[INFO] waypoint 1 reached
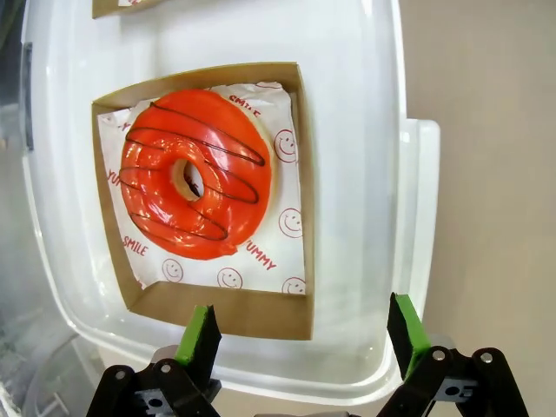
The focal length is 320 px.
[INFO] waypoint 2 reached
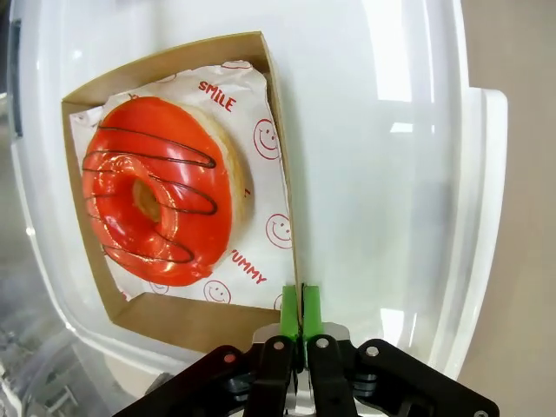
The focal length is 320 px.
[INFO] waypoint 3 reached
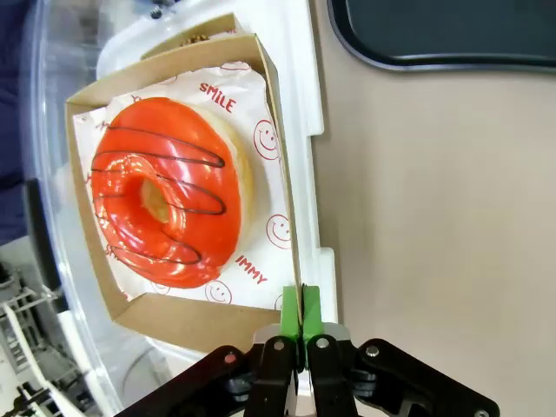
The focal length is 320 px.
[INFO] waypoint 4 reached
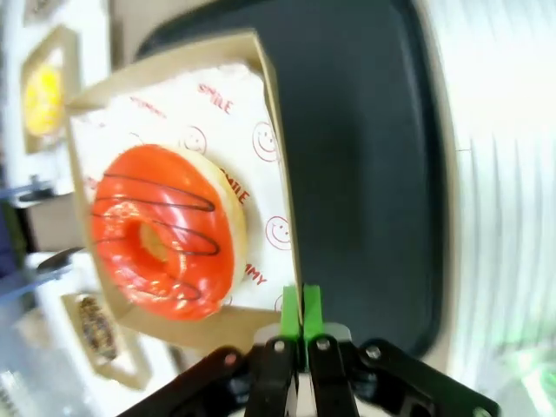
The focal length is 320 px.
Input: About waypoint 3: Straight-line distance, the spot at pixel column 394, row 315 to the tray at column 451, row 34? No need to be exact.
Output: 260 mm
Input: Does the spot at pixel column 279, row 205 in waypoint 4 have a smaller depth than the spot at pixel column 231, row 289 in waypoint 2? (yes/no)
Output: yes
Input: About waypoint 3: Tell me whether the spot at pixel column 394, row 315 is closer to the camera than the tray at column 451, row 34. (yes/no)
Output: no
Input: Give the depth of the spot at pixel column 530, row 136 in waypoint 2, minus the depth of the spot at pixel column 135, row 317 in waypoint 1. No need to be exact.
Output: -130 mm
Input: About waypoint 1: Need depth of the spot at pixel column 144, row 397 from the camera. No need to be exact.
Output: 85 mm
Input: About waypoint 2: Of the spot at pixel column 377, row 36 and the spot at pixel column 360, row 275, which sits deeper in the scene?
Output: the spot at pixel column 360, row 275
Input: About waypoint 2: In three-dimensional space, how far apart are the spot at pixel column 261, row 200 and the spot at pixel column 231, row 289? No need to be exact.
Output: 56 mm
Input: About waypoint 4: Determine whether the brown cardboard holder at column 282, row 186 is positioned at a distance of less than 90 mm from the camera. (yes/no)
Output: no
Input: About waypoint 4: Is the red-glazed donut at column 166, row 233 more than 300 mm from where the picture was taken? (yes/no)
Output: no
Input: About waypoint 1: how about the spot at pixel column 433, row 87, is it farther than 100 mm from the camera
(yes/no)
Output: yes
